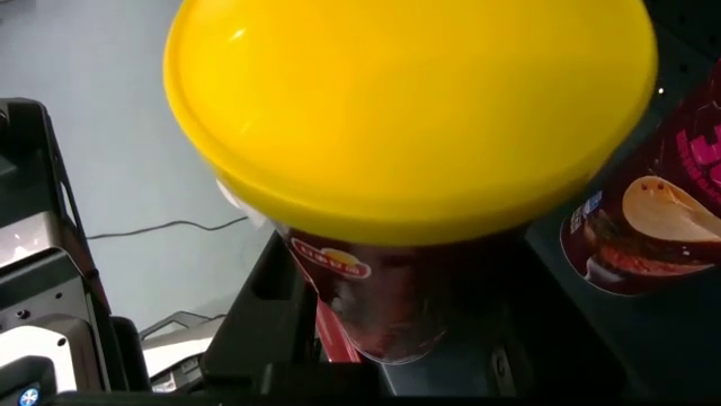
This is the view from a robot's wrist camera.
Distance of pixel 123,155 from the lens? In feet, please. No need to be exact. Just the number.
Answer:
5
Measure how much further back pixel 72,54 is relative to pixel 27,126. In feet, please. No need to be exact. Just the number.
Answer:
4
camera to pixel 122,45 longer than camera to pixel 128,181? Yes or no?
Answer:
Yes.
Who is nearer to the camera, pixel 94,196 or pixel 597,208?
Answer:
pixel 597,208
